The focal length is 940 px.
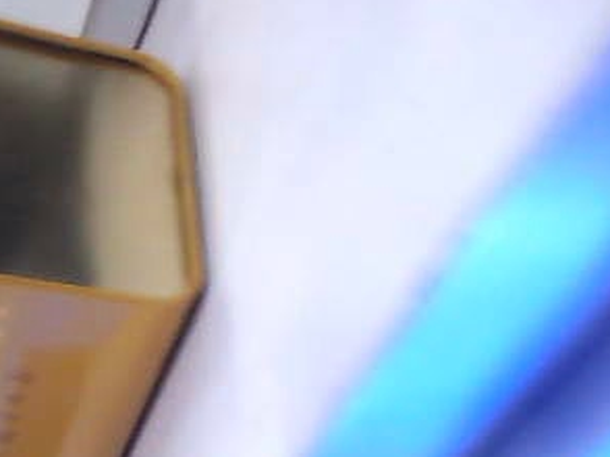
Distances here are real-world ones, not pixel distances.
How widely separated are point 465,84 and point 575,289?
0.027m

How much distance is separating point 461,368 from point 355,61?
1.89 inches

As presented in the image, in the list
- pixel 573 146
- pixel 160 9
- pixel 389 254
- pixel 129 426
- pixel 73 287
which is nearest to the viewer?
pixel 573 146

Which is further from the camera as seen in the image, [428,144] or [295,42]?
[295,42]

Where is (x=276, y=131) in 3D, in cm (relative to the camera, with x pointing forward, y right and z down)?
(16.7, -0.5, -1.7)

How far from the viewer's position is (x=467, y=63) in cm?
11.0

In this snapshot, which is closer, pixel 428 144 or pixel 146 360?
pixel 428 144

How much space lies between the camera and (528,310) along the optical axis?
11.3 cm

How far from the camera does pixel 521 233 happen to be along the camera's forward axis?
104mm

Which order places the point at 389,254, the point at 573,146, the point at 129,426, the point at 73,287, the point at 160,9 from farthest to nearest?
the point at 160,9 → the point at 129,426 → the point at 73,287 → the point at 389,254 → the point at 573,146

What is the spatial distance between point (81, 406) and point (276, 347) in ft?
0.229

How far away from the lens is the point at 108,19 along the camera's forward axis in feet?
0.952

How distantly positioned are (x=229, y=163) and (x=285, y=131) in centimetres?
3.0

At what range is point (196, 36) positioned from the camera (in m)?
0.235

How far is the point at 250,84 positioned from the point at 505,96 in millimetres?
92

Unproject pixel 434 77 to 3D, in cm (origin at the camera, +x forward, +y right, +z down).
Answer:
(11.7, 1.6, -1.8)

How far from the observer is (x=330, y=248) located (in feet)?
0.449

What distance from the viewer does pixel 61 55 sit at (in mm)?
224

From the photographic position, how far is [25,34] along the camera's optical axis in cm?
22.3

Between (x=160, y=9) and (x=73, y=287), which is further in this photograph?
(x=160, y=9)

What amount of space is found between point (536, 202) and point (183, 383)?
0.364 ft

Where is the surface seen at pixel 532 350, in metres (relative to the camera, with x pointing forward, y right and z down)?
(0.119, 0.028, 0.015)

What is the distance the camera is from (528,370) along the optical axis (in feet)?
0.399
